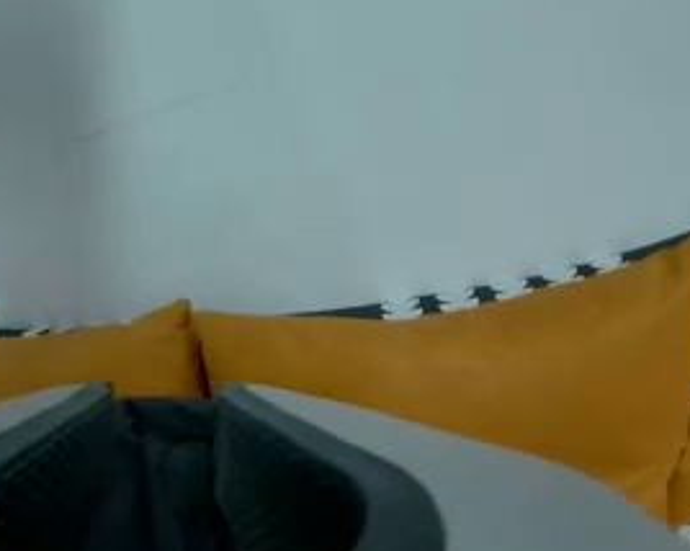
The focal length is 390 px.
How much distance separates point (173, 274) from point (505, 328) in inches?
14.54

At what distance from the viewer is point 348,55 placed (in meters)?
0.356

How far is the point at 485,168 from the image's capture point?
1.404 ft

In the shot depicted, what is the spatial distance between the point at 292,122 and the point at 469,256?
0.253 metres

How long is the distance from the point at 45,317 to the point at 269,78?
0.509 metres

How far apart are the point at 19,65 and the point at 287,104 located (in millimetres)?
346

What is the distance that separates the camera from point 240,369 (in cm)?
36.5

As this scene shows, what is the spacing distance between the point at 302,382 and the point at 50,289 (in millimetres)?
416

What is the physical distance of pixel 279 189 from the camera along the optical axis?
16.68 inches

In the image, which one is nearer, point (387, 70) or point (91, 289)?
point (387, 70)

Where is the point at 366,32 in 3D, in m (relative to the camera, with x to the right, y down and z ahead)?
(0.037, -0.228, 0.346)

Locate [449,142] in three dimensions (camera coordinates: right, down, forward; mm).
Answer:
(113, -130, 410)

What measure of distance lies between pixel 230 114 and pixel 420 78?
19.9 centimetres

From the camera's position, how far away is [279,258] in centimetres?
46.8

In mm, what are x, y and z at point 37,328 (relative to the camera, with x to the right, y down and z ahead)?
(-483, 116, 513)

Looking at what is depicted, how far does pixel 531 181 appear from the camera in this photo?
439 millimetres

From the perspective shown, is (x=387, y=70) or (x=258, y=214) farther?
(x=258, y=214)

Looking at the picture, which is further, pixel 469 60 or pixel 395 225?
pixel 395 225

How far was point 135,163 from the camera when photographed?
0.392 m

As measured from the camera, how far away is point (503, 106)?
1.298 ft

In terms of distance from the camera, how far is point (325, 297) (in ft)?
1.635
